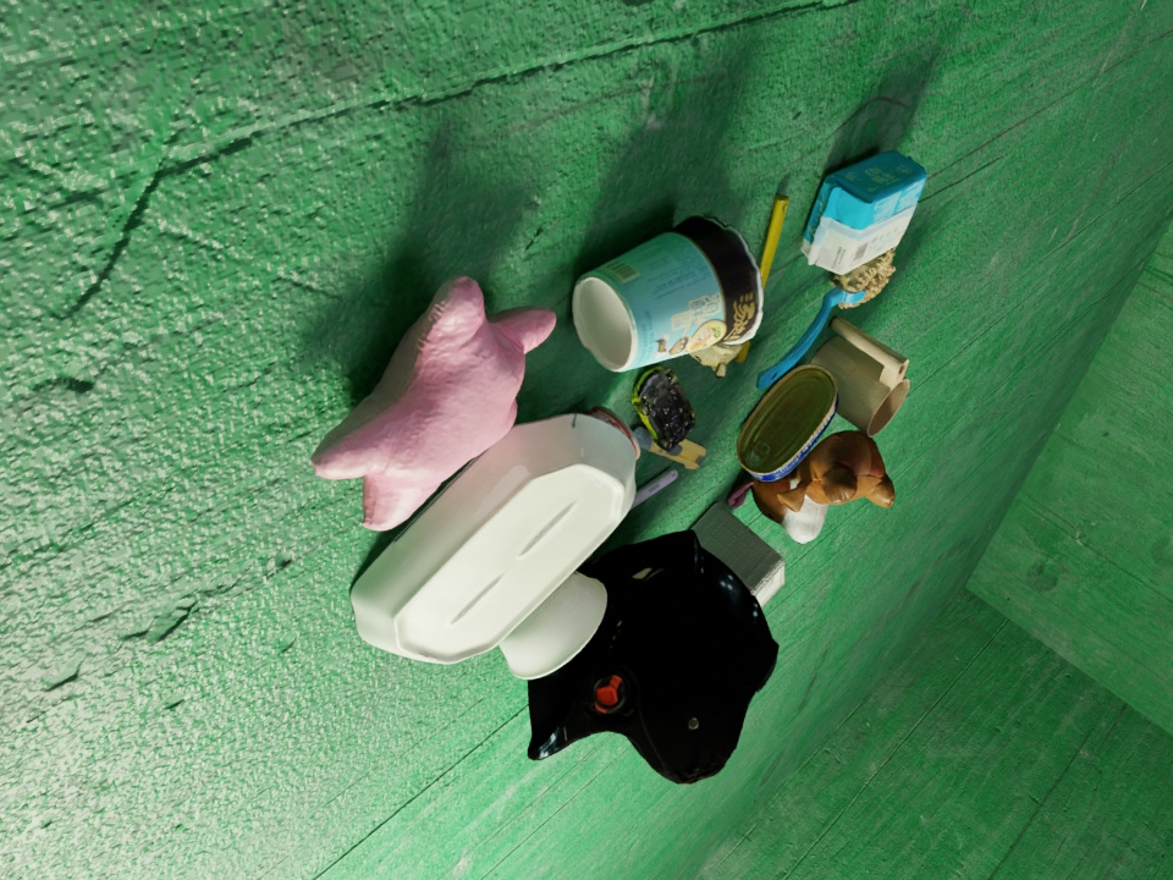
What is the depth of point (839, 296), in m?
1.20
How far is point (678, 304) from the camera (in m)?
0.81
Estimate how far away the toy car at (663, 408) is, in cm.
105.9
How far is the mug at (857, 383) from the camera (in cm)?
134.6
